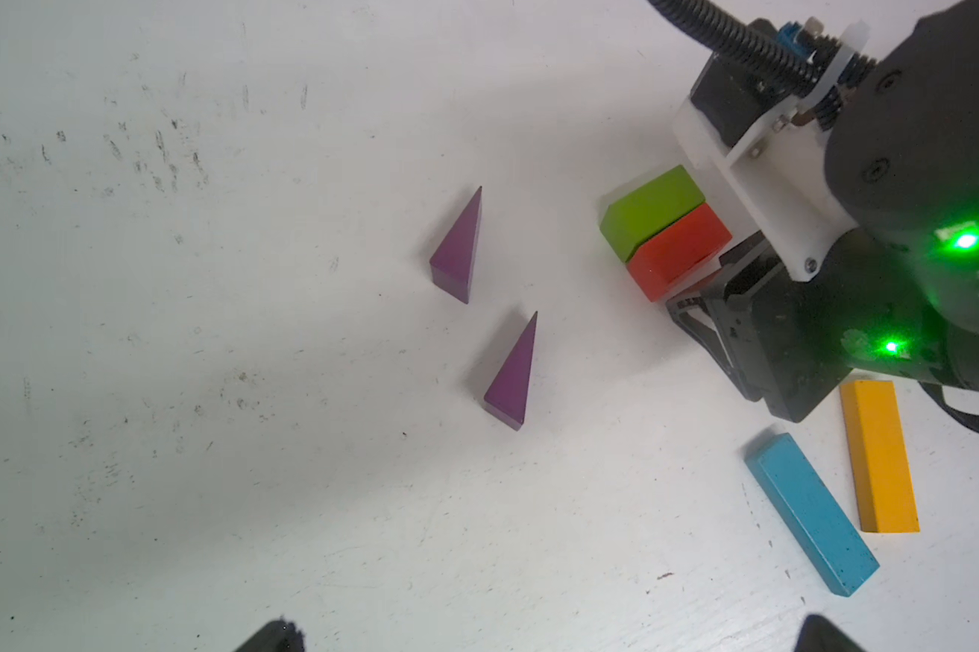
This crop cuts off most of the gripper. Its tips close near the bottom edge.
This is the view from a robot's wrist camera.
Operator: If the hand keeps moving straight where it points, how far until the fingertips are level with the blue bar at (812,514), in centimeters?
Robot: 16.7 centimeters more.
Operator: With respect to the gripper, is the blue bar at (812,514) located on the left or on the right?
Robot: Right for the blue bar at (812,514).
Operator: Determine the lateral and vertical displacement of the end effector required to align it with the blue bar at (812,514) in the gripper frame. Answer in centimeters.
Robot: Move the gripper 15.8 centimeters to the right and 12.5 centimeters down.
